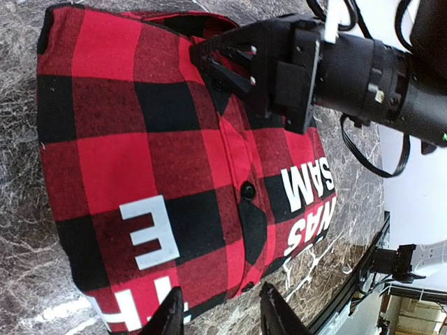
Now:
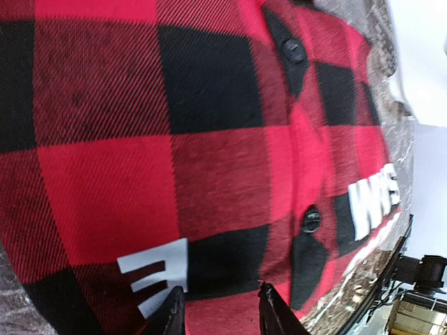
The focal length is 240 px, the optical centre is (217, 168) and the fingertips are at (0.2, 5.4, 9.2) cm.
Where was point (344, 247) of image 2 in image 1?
[281, 215]
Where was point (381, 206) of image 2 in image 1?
[315, 189]
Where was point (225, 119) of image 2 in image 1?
[176, 126]
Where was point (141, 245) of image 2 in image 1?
[134, 197]
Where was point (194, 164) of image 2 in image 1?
[161, 149]
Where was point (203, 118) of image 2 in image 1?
[164, 125]
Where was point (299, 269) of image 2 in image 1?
[246, 228]
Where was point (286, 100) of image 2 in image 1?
[214, 115]
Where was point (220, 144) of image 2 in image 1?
[174, 138]
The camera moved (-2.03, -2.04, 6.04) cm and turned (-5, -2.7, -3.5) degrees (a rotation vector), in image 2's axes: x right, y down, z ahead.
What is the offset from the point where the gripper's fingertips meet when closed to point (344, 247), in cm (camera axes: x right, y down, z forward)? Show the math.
In image 1: (281, 215)
Lens distortion: too large to triangulate
Depth by eye: about 12.1 cm
Right of the camera: about 7.4 cm
Down from the camera: about 4.6 cm
Offset = (right, down, depth) - fingertips = (7.4, 4.6, 12.1) - (0.2, 5.4, 9.2) = (7.2, -0.8, 2.9) cm
Would closing now pinch that exact spot? no
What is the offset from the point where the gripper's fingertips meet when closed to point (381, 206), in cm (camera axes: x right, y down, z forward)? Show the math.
In image 1: (315, 189)
Lens distortion: too large to triangulate
Depth by eye: about 14.9 cm
Right of the camera: about 12.3 cm
Down from the camera: about 2.9 cm
Offset = (right, down, depth) - fingertips = (12.3, 2.9, 14.9) - (0.2, 5.4, 9.2) = (12.1, -2.5, 5.7) cm
Would closing now pinch that exact spot? no
